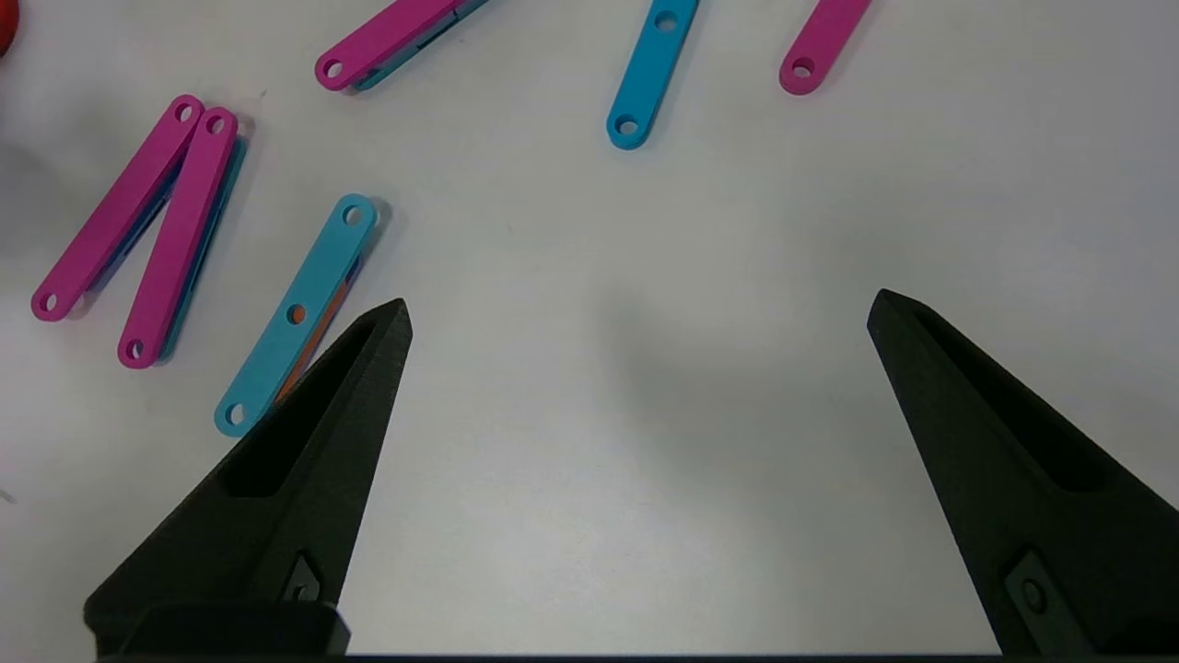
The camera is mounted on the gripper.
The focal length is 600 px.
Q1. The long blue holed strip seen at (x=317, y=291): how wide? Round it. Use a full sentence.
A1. From the image, the width of the long blue holed strip seen at (x=317, y=291) is estimated at 2 centimetres.

